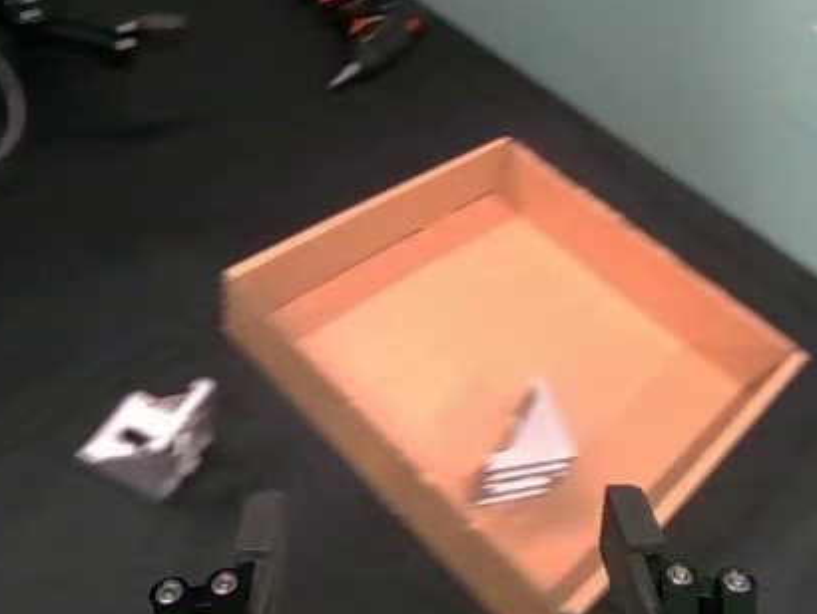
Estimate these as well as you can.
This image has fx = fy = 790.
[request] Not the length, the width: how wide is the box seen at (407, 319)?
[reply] Roughly 200 mm.
